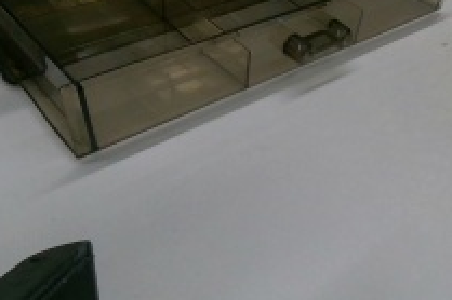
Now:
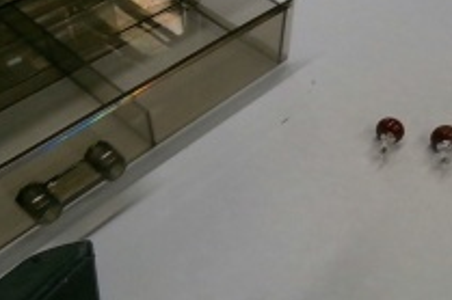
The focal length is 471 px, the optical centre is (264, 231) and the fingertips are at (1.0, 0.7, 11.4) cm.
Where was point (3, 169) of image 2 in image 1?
[271, 20]
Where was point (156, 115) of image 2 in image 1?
[367, 15]
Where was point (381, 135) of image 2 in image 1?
out of view
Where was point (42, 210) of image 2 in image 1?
[300, 54]
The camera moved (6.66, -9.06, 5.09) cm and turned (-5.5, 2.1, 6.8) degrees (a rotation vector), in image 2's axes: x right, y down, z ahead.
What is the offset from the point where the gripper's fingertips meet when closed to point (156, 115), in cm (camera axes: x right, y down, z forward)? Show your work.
Match in image 1: (367, 15)
Lens distortion: small
Corrected for the turn = (367, 15) rotated by (5.5, -2.1, -6.8) degrees = (324, -51)
Parallax in x = 324 - 156 = 168 px
Pixels from centre = 324 - 264 = 60 px
Depth = (focal length * move right - pixels from centre * move ahead) / parallax = (471 * 6.66 - 60 * 5.09) / 168 = (3136.86 - 305.4) / 168 = 2831.46 / 168 = 16.9 cm
Right of the camera = (x - centre x) * depth / focal length = (156 - 264) * 16.9 / 471 = -3.9 cm
Down from the camera = (y - centre y) * depth / focal length = (115 - 231) * 16.9 / 471 = -4.2 cm
Offset = (right, down, depth) - fingertips = (-3.9, -4.2, 16.9) - (1.0, 0.7, 11.4) = (-4.9, -4.9, 5.5) cm
Between the fingers? no
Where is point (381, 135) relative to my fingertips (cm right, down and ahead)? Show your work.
Match in image 1: out of view, so can't triangulate
Depth ≈ 18.7 cm
Right of the camera = (x - centre x) * depth / focal length = (381 - 264) * 18.7 / 471 = 4.6 cm
Down from the camera = (y - centre y) * depth / focal length = (135 - 231) * 18.7 / 471 = -3.8 cm
Offset = (right, down, depth) - fingertips = (4.6, -3.8, 18.7) - (1.0, 0.7, 11.4) = (3.6, -4.5, 7.3) cm
Between the fingers? no
